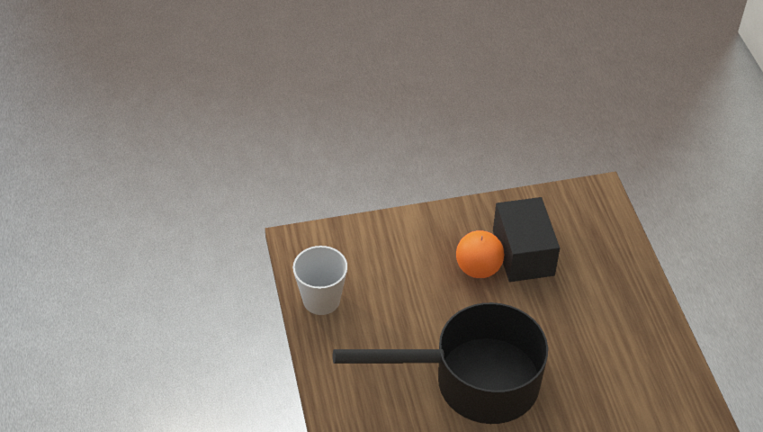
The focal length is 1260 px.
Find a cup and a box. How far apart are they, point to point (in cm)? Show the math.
Cup: pixel (320, 274), depth ≈ 212.9 cm
Box: pixel (526, 238), depth ≈ 212.5 cm
Offset in the image plane ≈ 35.4 cm
Depth offset = 212.9 - 212.5 = 0.4 cm
Total distance = √(offset in the image plane² + depth offset²) = √(35.4² + 0.4²) = 35.4 cm
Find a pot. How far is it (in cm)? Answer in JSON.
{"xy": [479, 359], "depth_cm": 204.9}
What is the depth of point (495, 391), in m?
1.900
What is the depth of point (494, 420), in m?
1.966
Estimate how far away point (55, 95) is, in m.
3.389
